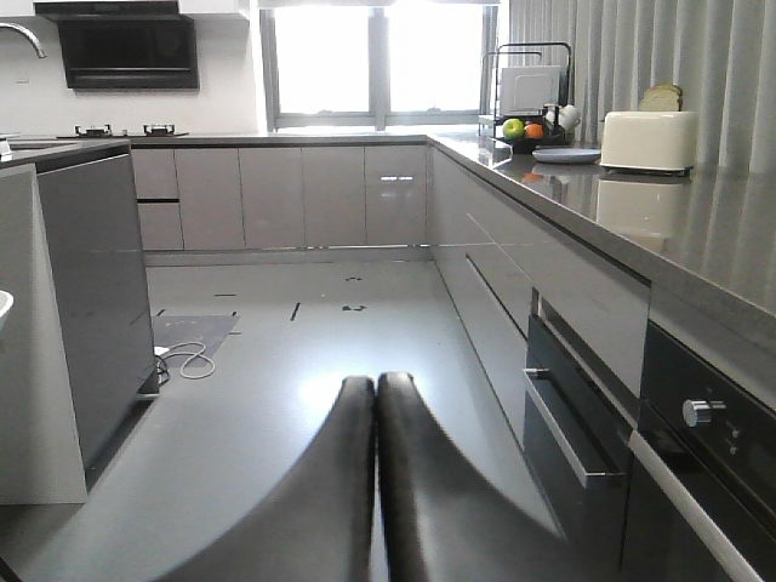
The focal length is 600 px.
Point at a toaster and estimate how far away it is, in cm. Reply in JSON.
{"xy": [648, 142], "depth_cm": 151.9}
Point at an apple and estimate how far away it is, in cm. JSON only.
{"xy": [513, 126], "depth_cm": 222.1}
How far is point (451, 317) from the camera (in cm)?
292.2
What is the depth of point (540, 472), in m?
1.458
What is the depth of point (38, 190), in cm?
143.2
